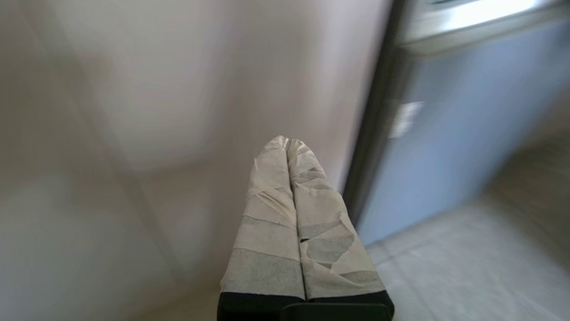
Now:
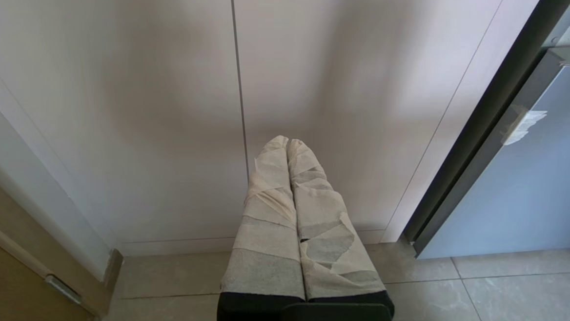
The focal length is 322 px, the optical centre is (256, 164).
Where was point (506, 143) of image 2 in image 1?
[394, 136]
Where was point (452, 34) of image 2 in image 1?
[313, 48]
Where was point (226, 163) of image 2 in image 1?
[120, 231]
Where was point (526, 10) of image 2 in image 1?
[372, 15]
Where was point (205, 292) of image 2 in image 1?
out of view
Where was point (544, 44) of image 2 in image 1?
[395, 42]
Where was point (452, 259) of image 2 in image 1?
[378, 242]
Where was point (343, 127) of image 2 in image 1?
[237, 159]
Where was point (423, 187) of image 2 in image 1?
[334, 189]
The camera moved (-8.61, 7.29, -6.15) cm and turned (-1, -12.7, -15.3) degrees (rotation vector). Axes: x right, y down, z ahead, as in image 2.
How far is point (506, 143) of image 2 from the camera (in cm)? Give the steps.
Match in image 1: (394, 136)
Lens distortion: small
Corrected for the turn = (394, 136) rotated by (1, 12.7, 15.3) degrees = (492, 179)
Disparity in y = 179 − 143 = 36 px
Pixels from centre = 179 − 164 = 15 px
Depth = (focal length × move down − pixels from centre × move ahead) ÷ disparity = (322 × 7.29 − 15 × (-6.15)) ÷ 36 = (2347.38 − (-92.25)) ÷ 36 = 2439.63 ÷ 36 = 67.8 cm
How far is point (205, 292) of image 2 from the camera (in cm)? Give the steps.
Match in image 1: out of view, so can't triangulate
Depth by eye ≈ 106.1 cm
